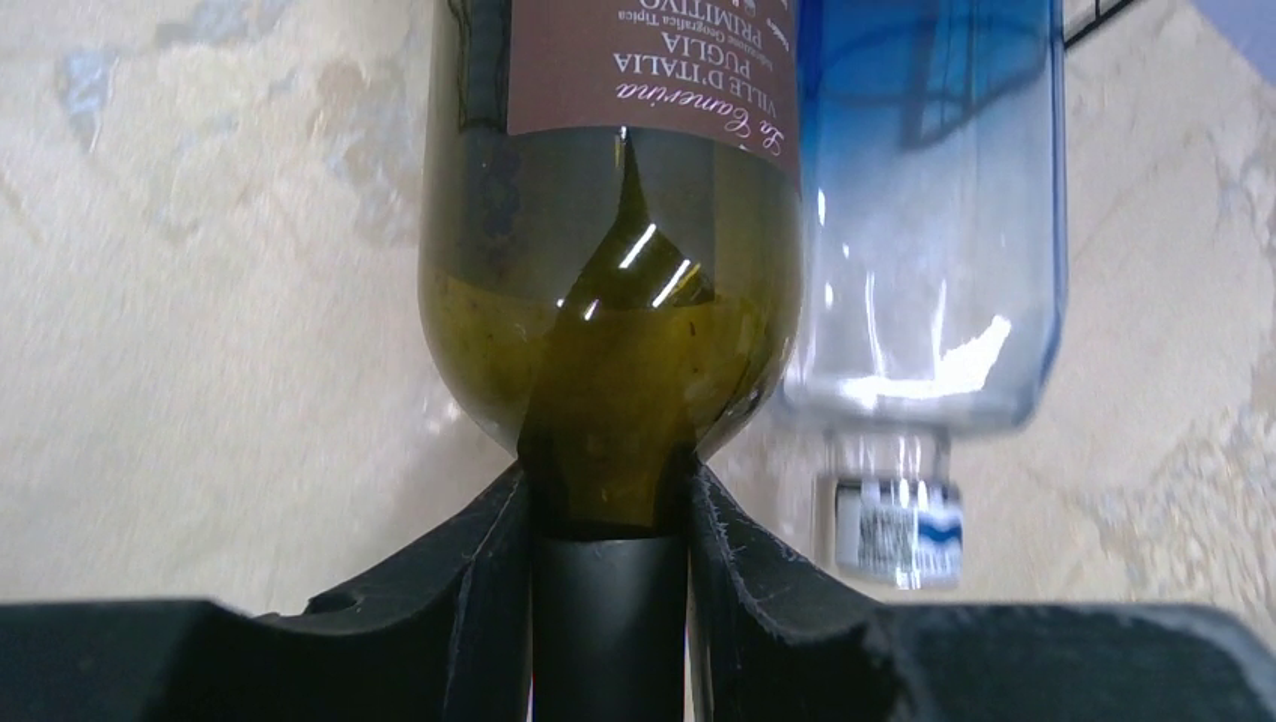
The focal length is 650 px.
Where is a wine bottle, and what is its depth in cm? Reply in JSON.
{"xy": [613, 244], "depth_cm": 9.8}
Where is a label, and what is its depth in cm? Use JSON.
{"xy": [679, 66], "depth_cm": 9.8}
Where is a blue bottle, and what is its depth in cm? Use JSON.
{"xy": [977, 331], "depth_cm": 23.0}
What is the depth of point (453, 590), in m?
0.077
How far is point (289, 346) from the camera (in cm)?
17.4
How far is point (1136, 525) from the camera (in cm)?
23.9
